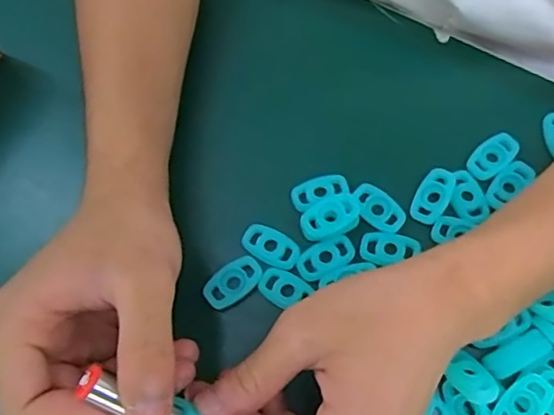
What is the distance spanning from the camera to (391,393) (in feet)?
0.71

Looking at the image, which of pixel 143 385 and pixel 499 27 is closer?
pixel 143 385

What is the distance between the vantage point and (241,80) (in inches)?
13.91

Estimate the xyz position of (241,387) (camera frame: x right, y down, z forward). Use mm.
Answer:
(-15, 76, 242)

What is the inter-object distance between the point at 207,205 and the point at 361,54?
137 mm

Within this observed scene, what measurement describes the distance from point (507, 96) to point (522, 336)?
0.490 feet

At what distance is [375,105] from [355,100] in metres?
0.01

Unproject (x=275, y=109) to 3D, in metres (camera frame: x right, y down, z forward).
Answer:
(-0.001, -0.061, 0.358)

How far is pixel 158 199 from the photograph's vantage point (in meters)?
0.28

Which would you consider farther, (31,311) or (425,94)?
(425,94)

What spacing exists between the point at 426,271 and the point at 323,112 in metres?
0.15

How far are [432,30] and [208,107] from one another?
150 millimetres

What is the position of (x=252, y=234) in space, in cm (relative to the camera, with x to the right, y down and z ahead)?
(-1.3, 1.5, 31.7)

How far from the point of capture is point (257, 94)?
0.35m

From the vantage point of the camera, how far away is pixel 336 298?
0.24 meters

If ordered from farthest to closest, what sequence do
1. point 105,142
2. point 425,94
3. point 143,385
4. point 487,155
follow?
point 425,94
point 487,155
point 105,142
point 143,385

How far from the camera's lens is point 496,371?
273 mm

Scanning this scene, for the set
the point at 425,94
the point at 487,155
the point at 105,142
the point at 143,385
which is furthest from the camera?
the point at 425,94

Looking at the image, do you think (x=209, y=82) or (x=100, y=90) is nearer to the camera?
(x=100, y=90)

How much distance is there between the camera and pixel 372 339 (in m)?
0.23

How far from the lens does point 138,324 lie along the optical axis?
0.743 ft

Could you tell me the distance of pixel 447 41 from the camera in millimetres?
358

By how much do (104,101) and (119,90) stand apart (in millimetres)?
10
